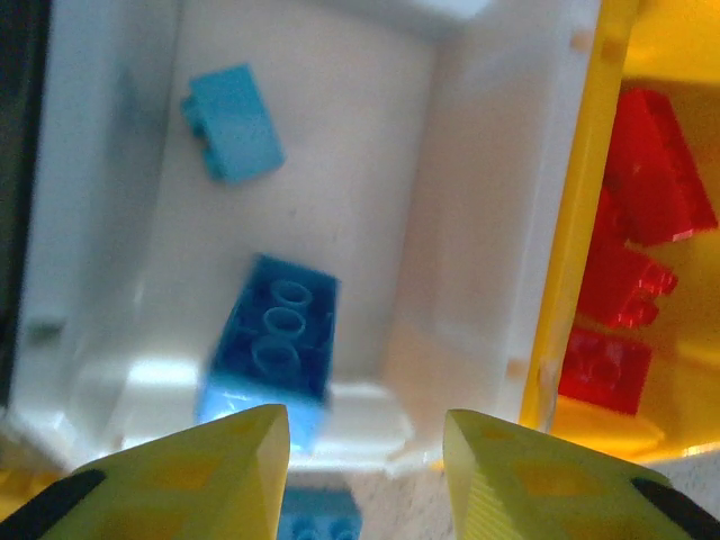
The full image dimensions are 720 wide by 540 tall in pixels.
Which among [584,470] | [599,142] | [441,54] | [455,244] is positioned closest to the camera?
[584,470]

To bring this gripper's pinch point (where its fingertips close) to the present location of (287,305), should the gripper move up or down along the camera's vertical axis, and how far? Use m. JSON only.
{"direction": "up", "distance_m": 0.023}

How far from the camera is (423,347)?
0.539 ft

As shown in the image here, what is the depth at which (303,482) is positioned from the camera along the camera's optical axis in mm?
191

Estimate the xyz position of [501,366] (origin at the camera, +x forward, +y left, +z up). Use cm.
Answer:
(12.3, -4.0, -2.7)

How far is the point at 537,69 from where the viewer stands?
12.5 centimetres

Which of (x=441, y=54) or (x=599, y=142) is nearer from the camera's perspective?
(x=599, y=142)

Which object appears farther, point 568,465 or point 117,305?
point 117,305

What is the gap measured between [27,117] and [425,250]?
127 millimetres

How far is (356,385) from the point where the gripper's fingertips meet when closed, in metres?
0.09

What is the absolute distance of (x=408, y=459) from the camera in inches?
6.13

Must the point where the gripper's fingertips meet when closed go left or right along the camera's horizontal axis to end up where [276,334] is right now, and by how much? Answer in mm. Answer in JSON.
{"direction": "left", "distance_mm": 25}

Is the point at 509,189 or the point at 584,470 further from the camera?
the point at 509,189

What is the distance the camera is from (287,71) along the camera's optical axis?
0.538 ft

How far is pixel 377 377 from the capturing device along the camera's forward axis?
0.19 m

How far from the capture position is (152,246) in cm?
16.1

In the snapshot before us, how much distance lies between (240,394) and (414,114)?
0.13 m

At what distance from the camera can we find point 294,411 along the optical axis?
0.355 ft

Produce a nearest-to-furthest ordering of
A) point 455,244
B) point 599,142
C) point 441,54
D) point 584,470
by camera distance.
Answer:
point 584,470 → point 599,142 → point 455,244 → point 441,54

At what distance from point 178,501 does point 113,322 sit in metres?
0.08

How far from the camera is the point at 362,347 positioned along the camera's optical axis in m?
0.19

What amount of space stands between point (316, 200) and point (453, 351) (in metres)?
0.08

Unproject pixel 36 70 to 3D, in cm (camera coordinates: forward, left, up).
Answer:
(8.0, 6.0, 3.7)

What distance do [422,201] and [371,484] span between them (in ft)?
0.43

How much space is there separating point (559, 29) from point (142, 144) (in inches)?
4.70

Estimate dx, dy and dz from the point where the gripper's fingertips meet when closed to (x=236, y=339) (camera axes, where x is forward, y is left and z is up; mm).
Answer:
(27, 35, 15)

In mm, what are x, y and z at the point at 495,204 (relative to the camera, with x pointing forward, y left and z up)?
(135, -42, 20)
